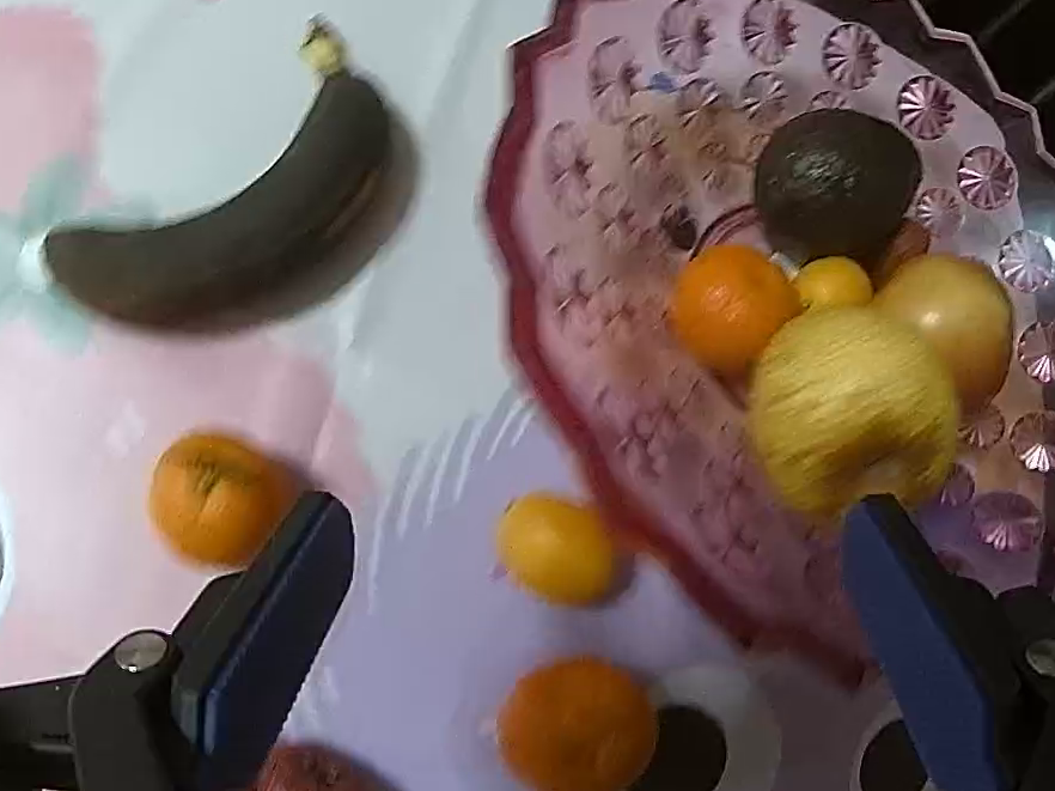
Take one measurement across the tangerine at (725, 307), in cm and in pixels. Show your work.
Real size ~ 4.1 cm
Edges: (688, 352), (767, 259)
Size in pixels = sqrt((767 - 688)**2 + (352 - 259)**2) = 122 px
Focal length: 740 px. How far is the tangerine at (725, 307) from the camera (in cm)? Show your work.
Depth = focal length * real size / size in pixels = 740 * 4.1 / 122 = 24.9 cm
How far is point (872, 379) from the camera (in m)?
0.191
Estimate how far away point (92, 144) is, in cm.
21.9
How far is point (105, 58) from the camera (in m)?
0.231
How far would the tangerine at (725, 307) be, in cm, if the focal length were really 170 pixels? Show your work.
Depth = focal length * real size / size in pixels = 170 * 4.1 / 122 = 5.7 cm
